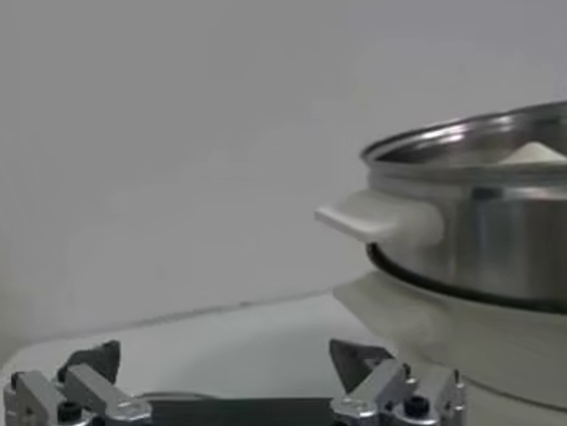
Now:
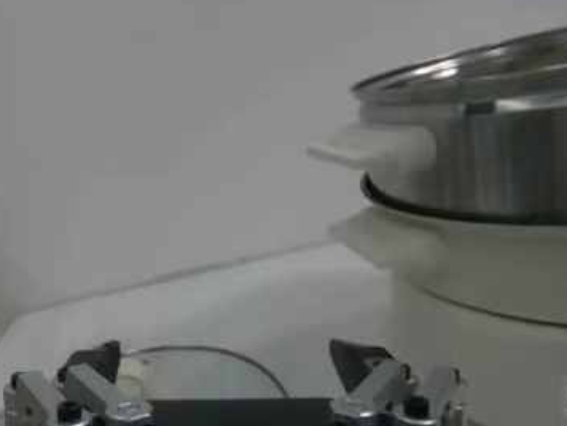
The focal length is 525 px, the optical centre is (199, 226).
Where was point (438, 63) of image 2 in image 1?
[446, 127]
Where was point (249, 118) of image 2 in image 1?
[257, 164]
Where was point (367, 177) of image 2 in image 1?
[373, 244]
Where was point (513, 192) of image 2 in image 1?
[518, 277]
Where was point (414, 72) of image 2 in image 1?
[423, 136]
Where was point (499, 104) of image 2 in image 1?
[506, 191]
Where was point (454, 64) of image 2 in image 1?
[462, 130]
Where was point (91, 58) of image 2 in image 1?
[105, 98]
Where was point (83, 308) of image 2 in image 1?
[83, 345]
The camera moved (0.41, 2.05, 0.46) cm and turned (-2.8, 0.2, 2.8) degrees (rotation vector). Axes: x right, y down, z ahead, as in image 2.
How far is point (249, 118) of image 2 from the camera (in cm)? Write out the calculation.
Same point in image 1: (257, 164)
Lens distortion: small
Without the rotation = (257, 164) rotated by (2.8, -0.2, -2.8) degrees = (252, 135)
Parallax in y = 135 − 118 = 17 px
Pixels from centre = 135 − 226 = -91 px
Depth = (focal length × move down − pixels from centre × move ahead) / parallax = (525 × 2.05 − (-91) × 0.46) / 17 = (1076.25 − (-41.86)) / 17 = 1118.11 / 17 = 65.8 cm
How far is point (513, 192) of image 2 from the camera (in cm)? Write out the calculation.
Same point in image 1: (518, 277)
Lens distortion: small
Without the rotation = (518, 277) rotated by (2.8, -0.2, -2.8) degrees = (516, 236)
Parallax in y = 236 − 192 = 44 px
Pixels from centre = 236 − 226 = 10 px
Depth = (focal length × move down − pixels from centre × move ahead) / parallax = (525 × 2.05 − 10 × 0.46) / 44 = (1076.25 − 4.6) / 44 = 1071.65 / 44 = 24.4 cm
